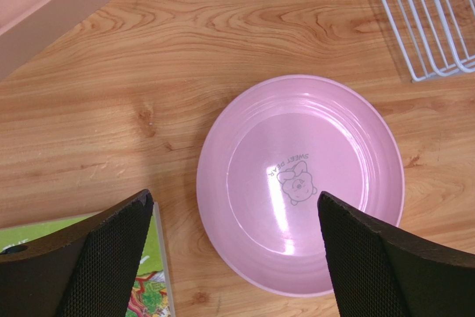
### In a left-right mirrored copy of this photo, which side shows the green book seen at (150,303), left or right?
right

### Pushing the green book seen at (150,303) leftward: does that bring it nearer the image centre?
no

